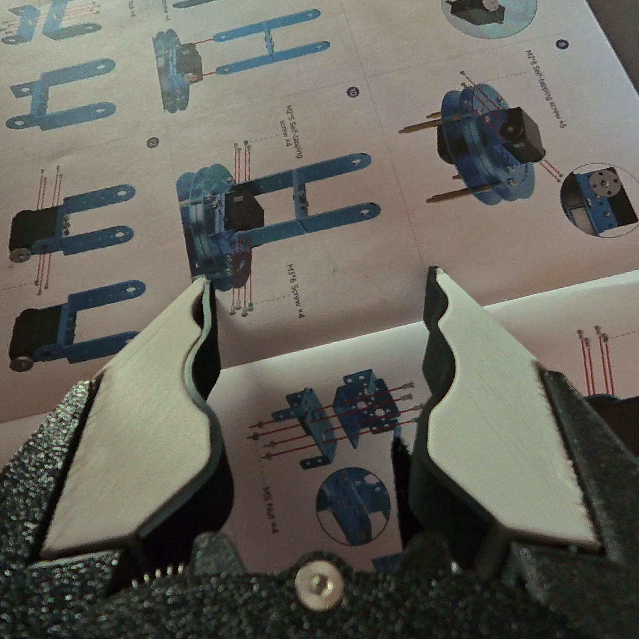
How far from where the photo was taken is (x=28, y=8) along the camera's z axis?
193mm

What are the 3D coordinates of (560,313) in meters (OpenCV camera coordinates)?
(0.084, -0.002, 0.144)

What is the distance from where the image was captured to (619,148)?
0.521ft

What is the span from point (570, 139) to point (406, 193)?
0.07m

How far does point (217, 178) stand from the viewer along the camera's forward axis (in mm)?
167

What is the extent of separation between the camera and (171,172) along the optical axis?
169 mm

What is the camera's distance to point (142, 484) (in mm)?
68

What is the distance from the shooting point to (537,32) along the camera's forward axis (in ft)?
0.57

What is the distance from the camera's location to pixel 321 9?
18.4 centimetres

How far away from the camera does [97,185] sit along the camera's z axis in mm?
169

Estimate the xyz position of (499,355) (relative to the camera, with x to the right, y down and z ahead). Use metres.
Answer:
(0.041, 0.008, 0.095)

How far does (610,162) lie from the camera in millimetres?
158

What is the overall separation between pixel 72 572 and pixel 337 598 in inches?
1.44

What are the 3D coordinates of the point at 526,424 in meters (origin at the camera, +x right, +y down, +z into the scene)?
(0.039, 0.020, 0.078)
